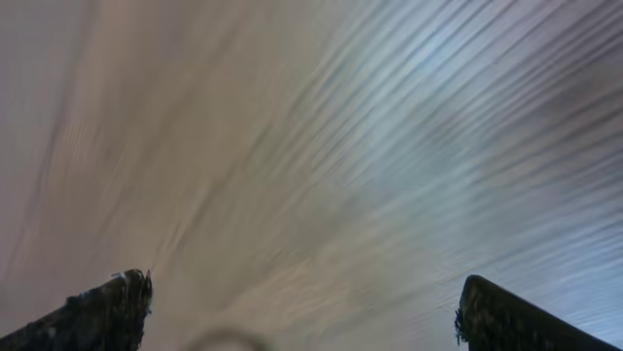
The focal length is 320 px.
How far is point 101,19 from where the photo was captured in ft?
1.192

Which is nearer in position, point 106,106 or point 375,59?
point 375,59

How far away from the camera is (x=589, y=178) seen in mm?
185

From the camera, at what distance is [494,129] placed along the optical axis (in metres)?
0.201

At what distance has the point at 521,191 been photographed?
0.203m

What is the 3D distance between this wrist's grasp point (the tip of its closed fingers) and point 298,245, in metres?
0.217

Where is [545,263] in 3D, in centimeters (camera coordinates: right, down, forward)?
(15.7, 6.0, 20.8)

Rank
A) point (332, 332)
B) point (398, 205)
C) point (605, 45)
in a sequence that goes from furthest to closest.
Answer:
point (332, 332) → point (398, 205) → point (605, 45)

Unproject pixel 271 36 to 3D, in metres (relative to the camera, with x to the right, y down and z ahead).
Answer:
(-0.031, -0.114, 0.262)

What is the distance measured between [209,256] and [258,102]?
0.205m

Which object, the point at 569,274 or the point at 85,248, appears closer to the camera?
the point at 569,274

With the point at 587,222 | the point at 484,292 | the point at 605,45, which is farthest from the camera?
the point at 587,222

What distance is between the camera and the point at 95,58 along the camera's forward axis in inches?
15.32

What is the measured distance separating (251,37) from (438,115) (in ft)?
0.550

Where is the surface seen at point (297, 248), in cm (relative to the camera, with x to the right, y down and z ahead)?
(-1.1, 7.3, 31.0)

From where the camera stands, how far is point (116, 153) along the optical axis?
0.423 m

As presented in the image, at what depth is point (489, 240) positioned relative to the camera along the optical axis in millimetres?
221

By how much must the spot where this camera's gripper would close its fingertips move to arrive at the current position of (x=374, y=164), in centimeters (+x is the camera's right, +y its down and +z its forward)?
(5.2, -4.2, 15.3)

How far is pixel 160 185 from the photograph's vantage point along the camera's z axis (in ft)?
1.288

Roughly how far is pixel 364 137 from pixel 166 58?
0.228 meters

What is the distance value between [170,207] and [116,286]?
13.34 inches

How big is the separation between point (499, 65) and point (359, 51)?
3.60 inches

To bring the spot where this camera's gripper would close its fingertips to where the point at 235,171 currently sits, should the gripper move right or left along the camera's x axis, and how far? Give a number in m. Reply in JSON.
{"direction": "left", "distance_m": 0.075}

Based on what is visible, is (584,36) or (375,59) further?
(375,59)

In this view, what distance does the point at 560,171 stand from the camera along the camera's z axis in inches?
7.49

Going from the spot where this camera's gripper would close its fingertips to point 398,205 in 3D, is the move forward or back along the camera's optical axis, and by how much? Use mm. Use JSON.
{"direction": "forward", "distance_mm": 152}

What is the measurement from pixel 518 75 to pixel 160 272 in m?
0.472
